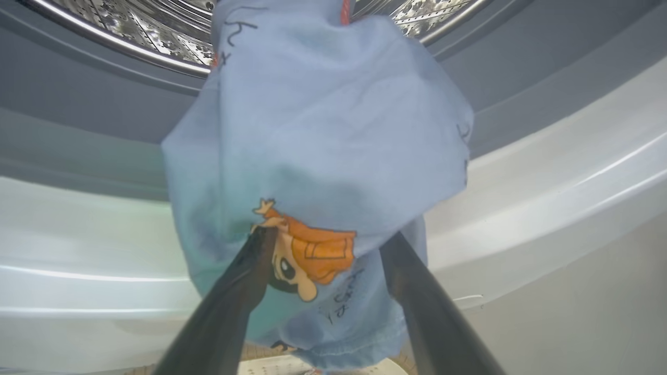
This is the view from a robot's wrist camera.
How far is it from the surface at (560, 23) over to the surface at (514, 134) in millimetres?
About 51 mm.
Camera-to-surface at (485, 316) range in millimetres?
About 392 mm.
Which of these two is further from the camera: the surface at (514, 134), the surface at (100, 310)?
The surface at (100, 310).
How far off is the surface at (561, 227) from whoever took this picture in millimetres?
About 151 mm.
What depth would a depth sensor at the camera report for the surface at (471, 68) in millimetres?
About 120 mm.
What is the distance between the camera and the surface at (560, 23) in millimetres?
About 99 mm.
